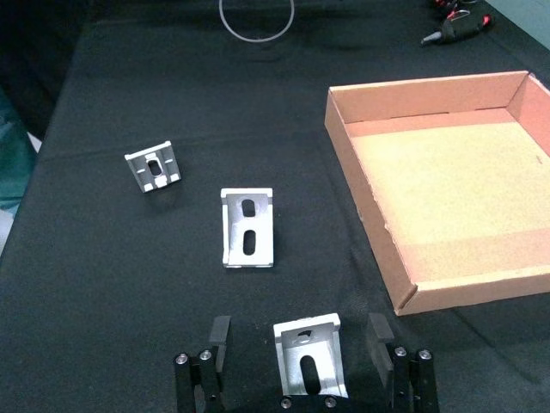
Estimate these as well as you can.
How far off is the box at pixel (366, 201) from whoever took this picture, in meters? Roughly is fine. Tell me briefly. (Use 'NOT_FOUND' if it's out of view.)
Close to 0.25 m.
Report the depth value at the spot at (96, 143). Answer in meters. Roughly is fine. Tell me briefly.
0.32 m.
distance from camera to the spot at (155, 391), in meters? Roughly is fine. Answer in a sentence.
The camera is 0.19 m from the spot at (155, 391).
